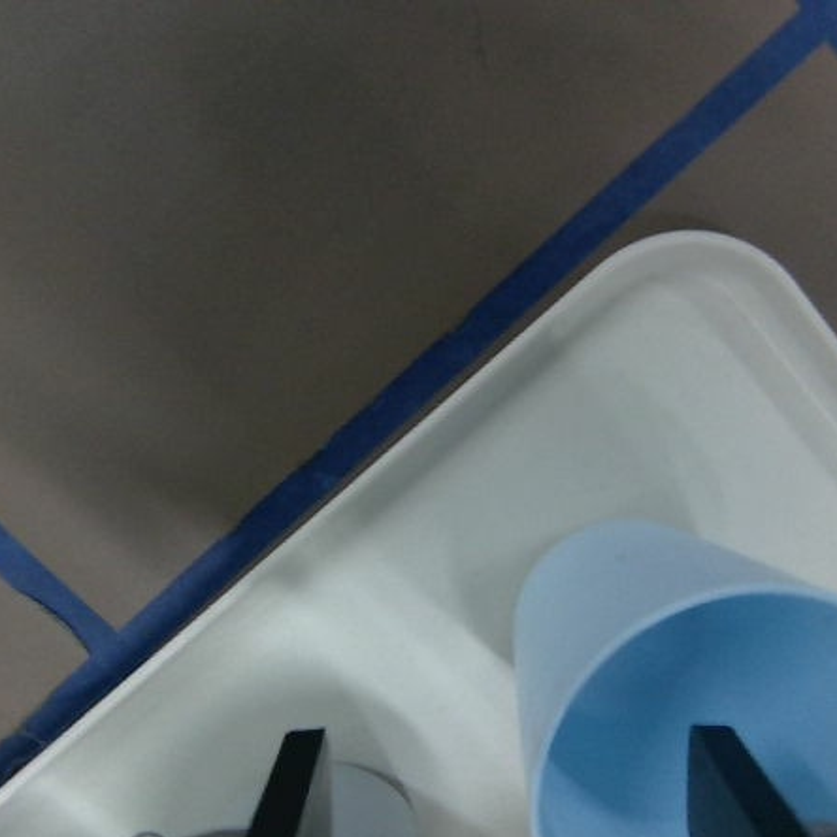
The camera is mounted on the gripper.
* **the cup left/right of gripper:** right
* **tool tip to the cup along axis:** 7 cm
